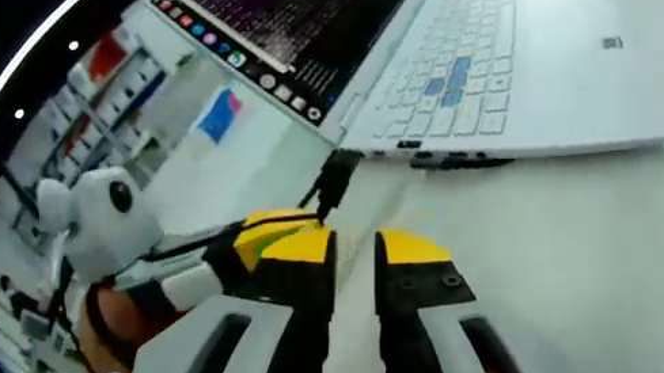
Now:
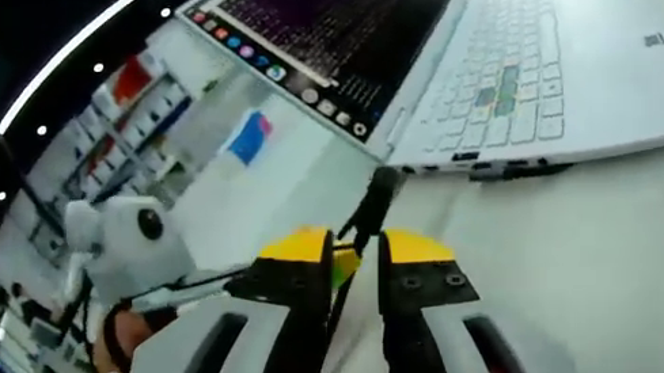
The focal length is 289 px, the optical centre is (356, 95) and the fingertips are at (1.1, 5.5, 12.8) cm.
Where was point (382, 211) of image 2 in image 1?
[340, 190]
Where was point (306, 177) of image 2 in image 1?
[266, 161]
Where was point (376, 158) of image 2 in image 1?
[329, 141]
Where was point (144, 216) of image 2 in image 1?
[115, 188]
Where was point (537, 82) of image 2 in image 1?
[486, 75]
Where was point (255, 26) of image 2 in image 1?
[219, 13]
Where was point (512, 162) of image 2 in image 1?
[453, 153]
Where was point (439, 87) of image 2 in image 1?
[393, 74]
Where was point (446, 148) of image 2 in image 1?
[393, 135]
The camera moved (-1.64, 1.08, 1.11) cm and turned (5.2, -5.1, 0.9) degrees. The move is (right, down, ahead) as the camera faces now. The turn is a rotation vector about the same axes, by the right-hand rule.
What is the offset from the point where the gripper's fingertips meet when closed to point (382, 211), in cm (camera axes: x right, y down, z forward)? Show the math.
Match in image 1: (340, 190)
Lens distortion: too large to triangulate
Depth ≈ 13.5 cm
Right of the camera ≈ 1.3 cm
Down from the camera ≈ 5.8 cm
From the fingertips = (right, down, depth) − fingertips = (1.3, 5.8, 13.5) − (1.1, 5.5, 12.8) = (0.2, 0.3, 0.7) cm
Between the fingers? maybe
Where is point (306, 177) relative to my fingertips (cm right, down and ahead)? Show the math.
Match in image 1: (266, 161)
Lens distortion: too large to triangulate
Depth ≈ 34.4 cm
Right of the camera ≈ -6.2 cm
Down from the camera ≈ 10.1 cm
From the fingertips = (right, down, depth) − fingertips = (-6.2, 10.1, 34.4) − (1.1, 5.5, 12.8) = (-7.3, 4.6, 21.6) cm
Between the fingers? no
